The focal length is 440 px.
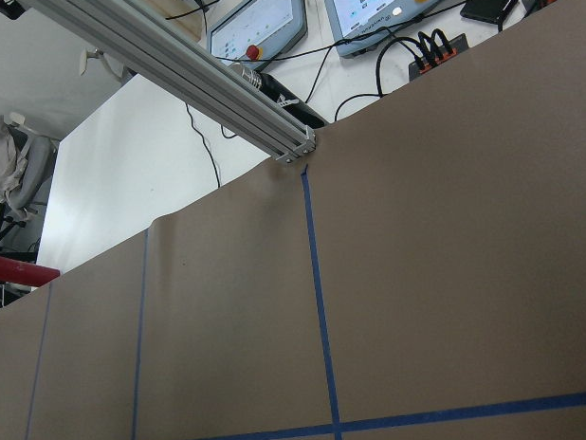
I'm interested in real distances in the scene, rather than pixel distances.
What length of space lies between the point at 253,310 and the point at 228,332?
0.06 meters

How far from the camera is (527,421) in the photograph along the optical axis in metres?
0.38

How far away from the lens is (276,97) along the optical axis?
64.9 cm

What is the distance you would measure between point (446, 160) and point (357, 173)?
12.0 cm

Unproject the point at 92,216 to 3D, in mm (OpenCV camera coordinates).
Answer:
(-597, -10, 1306)

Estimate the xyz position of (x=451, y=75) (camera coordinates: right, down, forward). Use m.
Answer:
(0.196, -0.179, 0.540)

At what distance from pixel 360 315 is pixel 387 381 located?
0.08 m

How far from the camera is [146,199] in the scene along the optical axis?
1135mm

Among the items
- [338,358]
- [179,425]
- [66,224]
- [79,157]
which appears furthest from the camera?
[79,157]

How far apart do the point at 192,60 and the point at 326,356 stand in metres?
0.38

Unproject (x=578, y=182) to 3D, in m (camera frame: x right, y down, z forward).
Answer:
(0.272, -0.036, 0.416)

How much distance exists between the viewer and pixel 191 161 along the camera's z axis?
1056mm

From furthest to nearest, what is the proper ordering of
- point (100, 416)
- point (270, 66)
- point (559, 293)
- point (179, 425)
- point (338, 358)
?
point (270, 66)
point (100, 416)
point (179, 425)
point (338, 358)
point (559, 293)

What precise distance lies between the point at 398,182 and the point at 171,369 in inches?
18.38

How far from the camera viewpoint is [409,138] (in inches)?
21.75

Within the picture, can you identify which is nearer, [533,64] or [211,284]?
[533,64]

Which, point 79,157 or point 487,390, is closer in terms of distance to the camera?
point 487,390

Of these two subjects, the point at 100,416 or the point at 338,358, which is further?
the point at 100,416

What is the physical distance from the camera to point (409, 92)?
573 mm

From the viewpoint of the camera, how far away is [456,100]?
0.53m

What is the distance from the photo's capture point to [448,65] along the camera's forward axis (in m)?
0.55

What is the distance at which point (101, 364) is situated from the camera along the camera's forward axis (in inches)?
33.20

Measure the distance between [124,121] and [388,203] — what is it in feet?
3.55
